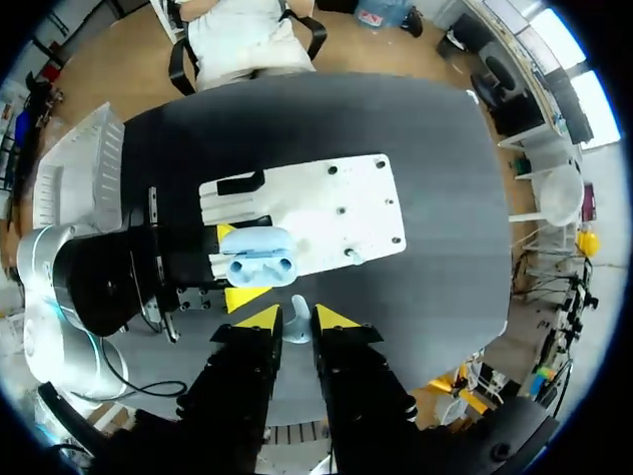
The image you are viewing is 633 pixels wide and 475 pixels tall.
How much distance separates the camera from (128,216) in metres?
0.258

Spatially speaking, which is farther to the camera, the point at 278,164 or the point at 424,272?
the point at 424,272

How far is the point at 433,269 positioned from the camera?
0.339 metres

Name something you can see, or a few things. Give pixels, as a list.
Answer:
- earbud (295,328)

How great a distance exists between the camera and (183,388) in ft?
0.898

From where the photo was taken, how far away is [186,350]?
0.277 m

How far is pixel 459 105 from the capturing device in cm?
35.5

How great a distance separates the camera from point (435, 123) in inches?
13.37

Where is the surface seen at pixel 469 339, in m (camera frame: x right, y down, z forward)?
(0.370, 0.245, 0.367)

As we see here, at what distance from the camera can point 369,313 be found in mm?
322

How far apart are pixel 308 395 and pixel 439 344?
0.919 feet

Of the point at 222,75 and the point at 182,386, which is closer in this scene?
the point at 182,386

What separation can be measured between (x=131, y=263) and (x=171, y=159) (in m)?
0.231

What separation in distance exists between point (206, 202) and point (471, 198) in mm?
493

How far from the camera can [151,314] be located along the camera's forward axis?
0.128m

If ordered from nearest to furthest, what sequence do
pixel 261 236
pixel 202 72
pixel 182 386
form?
pixel 261 236 < pixel 182 386 < pixel 202 72

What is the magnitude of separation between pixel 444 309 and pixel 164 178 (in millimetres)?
556

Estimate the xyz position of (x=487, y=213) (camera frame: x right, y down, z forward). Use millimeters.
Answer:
(390, -50, 365)
